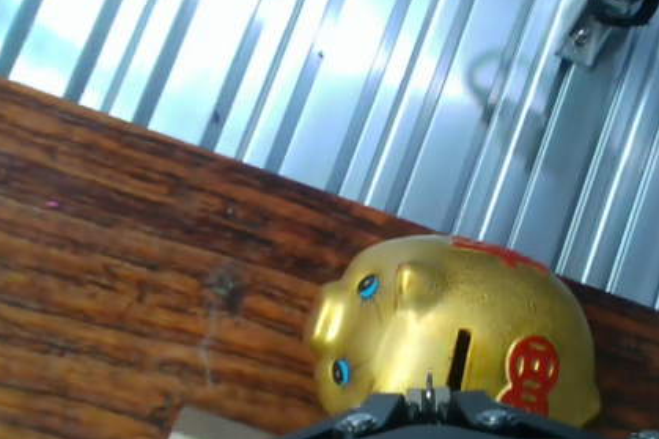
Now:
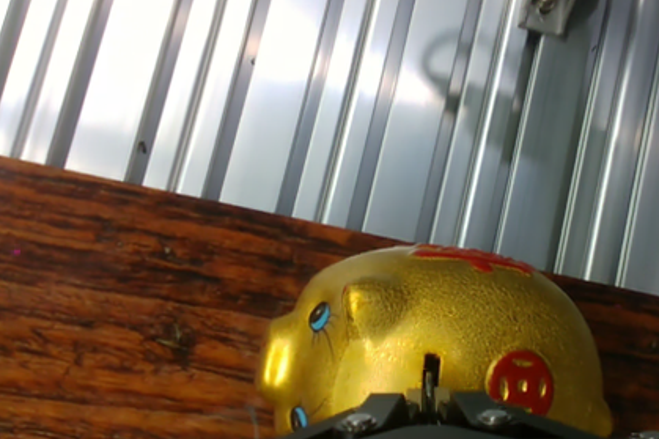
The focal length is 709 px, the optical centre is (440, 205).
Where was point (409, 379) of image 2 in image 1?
[445, 350]
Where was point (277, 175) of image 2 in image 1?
[331, 157]
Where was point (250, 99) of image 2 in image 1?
[316, 88]
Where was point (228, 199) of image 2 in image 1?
[287, 173]
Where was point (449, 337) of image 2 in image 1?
[480, 318]
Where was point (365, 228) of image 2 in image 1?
[400, 214]
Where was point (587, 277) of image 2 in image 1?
[584, 280]
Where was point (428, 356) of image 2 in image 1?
[461, 332]
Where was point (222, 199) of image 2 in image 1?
[281, 172]
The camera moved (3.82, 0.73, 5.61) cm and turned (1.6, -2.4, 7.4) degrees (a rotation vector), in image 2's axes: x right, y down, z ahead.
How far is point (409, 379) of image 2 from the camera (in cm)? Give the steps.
Match in image 1: (445, 350)
Lens distortion: small
Without the rotation = (445, 350) rotated by (-1.6, 2.4, -7.4) degrees = (495, 367)
Parallax in x = 495 - 409 = 86 px
Pixels from centre = 495 - 440 = 55 px
Depth = (focal length * move right - pixels from centre * move ahead) / parallax = (709 * 3.82 - 55 * 5.61) / 86 = (2708.38 - 308.55) / 86 = 2399.83 / 86 = 27.9 cm
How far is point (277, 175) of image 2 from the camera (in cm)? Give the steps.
Match in image 1: (331, 157)
Lens distortion: small
Without the rotation = (331, 157) rotated by (-1.6, 2.4, -7.4) degrees = (357, 189)
Parallax in x = 357 - 277 = 80 px
Pixels from centre = 357 - 440 = -83 px
Depth = (focal length * move right - pixels from centre * move ahead) / parallax = (709 * 3.82 - (-83) * 5.61) / 80 = (2708.38 - (-465.63)) / 80 = 3174.01 / 80 = 39.7 cm
